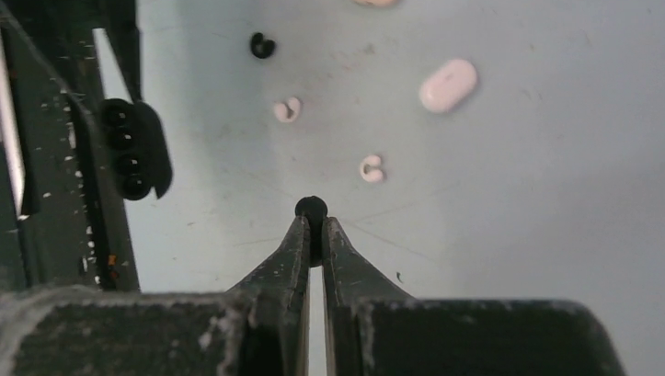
[INFO] pixel <612, 59> farther than pixel <50, 367> by (centimetres): 43.1
[INFO] straight-line distance pixel <612, 59> to pixel <50, 367> (centimetres): 57.6
[INFO] estimated depth of pixel <500, 54> (centimetres): 43.8
[INFO] true distance pixel <232, 210> to pixel <74, 149> (centimetres): 15.8
[INFO] range pixel <500, 54> to pixel <481, 261> (centimetres): 22.7
